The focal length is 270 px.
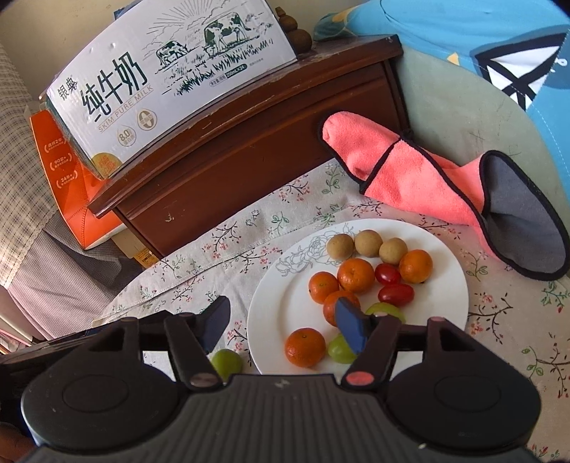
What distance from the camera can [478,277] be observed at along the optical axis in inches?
7.48

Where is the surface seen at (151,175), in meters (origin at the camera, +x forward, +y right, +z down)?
(0.304, -0.167, -0.082)

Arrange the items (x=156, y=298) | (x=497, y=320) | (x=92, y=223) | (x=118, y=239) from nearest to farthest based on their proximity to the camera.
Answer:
1. (x=497, y=320)
2. (x=156, y=298)
3. (x=92, y=223)
4. (x=118, y=239)

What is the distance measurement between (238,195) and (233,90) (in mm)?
145

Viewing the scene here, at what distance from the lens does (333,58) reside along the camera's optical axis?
0.255 meters

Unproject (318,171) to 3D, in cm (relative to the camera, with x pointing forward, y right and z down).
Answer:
(34.3, 4.9, -9.1)

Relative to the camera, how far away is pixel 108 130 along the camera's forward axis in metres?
0.307

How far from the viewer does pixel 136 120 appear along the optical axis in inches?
12.20

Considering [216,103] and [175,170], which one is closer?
[216,103]

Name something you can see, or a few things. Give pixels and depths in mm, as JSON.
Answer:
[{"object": "white plate", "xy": [271, 303], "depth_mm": 262}]

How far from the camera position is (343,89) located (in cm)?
29.7

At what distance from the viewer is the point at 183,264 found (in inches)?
14.38

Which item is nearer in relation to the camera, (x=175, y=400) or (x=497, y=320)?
(x=175, y=400)

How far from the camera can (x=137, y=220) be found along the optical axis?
1.176 ft

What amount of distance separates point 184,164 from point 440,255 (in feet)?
1.027

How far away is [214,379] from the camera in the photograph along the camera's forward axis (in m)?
0.057

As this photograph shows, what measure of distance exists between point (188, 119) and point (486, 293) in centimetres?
38.1

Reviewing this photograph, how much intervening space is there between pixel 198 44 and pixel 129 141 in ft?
0.559
